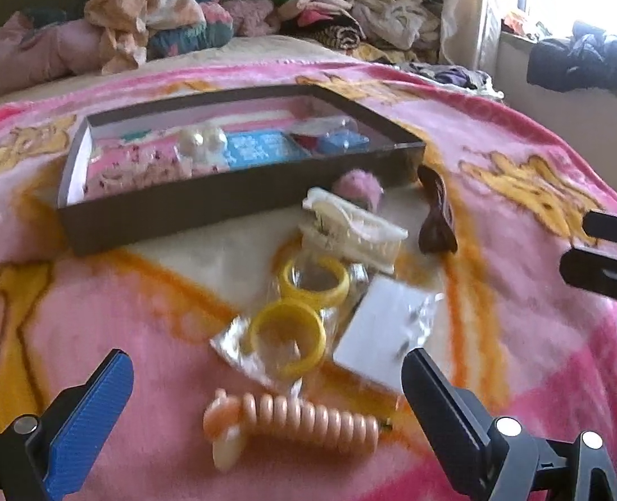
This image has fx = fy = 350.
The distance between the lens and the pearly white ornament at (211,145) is 285 mm.
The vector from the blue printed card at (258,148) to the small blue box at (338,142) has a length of 82 mm.
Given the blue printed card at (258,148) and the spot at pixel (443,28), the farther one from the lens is the spot at pixel (443,28).
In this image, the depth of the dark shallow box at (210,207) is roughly 226 mm.
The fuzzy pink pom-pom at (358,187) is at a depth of 239 mm.
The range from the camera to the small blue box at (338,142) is 300 mm.
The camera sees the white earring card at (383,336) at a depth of 166 mm.
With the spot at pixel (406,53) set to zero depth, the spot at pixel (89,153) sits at -1252 mm.
